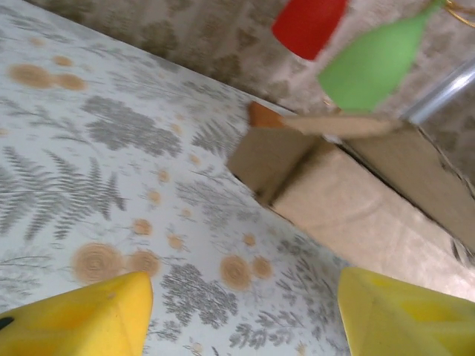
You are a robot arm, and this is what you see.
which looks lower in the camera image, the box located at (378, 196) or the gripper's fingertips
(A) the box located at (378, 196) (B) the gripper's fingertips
(B) the gripper's fingertips
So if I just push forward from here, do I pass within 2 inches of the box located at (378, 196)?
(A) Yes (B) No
(B) No
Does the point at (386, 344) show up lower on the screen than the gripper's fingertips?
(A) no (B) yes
(B) yes
